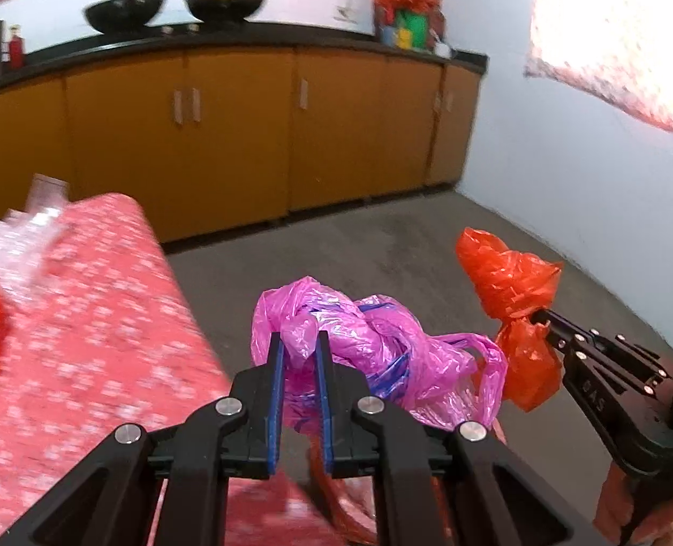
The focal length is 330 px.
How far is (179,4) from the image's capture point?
3.166ft

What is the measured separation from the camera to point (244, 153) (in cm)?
106.0

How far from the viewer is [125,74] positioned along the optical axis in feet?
2.202

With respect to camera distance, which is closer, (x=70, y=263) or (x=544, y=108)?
(x=70, y=263)

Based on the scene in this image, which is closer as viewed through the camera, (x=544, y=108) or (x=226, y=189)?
(x=226, y=189)

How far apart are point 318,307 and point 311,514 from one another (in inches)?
4.90

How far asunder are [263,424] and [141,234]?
35.6 cm

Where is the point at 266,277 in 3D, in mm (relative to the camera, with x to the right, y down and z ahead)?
(-233, 17, 1094)

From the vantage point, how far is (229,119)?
953mm

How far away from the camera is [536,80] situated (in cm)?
125.2

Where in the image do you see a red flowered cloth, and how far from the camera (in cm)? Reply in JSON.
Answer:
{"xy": [88, 340], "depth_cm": 20.8}

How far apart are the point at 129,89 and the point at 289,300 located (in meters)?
0.969

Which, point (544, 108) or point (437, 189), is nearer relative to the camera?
point (544, 108)

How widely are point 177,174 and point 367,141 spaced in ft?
2.599

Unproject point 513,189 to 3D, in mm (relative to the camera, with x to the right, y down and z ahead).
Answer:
(1001, -451, 1615)

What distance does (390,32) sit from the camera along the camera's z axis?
1.449 m

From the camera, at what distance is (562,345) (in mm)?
173

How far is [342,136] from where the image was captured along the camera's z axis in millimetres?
1245
